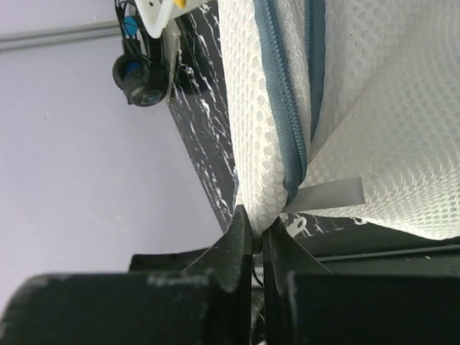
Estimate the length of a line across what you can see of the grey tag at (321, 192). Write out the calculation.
Physical size ≈ 1.0 cm
Endpoints: (320, 183), (324, 208)
Size in the image = sqrt((324 - 320)^2 + (208 - 183)^2) = 25 px
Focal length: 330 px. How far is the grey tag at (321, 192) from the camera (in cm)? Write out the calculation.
Distance = focal length * physical size / size in the image = 330 * 1.0 / 25 = 13.2 cm
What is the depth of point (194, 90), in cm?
66.3
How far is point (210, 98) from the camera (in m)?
0.611
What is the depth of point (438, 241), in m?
0.296
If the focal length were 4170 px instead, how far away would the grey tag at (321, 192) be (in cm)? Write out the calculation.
Distance = focal length * physical size / size in the image = 4170 * 1.0 / 25 = 166.8 cm
